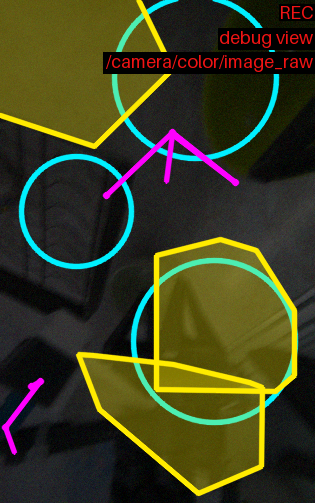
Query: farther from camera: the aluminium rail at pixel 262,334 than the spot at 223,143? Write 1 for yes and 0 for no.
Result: 1
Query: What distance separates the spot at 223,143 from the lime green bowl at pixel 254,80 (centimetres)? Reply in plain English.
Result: The Euclidean distance from the spot at 223,143 to the lime green bowl at pixel 254,80 measures 5.8 centimeters.
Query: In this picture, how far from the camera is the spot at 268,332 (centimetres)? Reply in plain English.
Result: The z-distance from the camera to the spot at 268,332 is 30.8 centimeters.
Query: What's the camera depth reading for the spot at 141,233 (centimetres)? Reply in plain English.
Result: By my estimate, the spot at 141,233 is 28.9 centimeters from the camera.
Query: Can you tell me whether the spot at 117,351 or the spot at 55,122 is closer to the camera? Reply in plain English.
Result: Looking at the spot at 117,351 and the spot at 55,122, the camera sits closer to the spot at 117,351.
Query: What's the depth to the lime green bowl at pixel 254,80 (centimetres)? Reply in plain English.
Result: Seen from the camera, the lime green bowl at pixel 254,80 lies at a depth of 14.9 centimeters.
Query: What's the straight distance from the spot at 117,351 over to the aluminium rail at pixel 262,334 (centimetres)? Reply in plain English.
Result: The direct distance between the spot at 117,351 and the aluminium rail at pixel 262,334 works out to 25.3 centimeters.
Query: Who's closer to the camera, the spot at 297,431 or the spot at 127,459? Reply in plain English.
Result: Between the spot at 297,431 and the spot at 127,459, the one closer to the camera is the spot at 127,459.
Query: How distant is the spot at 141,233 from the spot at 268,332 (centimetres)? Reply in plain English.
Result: The distance from the spot at 268,332 to the spot at 141,233 is 26.8 centimeters.
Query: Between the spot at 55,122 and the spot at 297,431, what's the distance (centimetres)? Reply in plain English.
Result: The spot at 55,122 and the spot at 297,431 sit about 73.7 centimeters from each other.
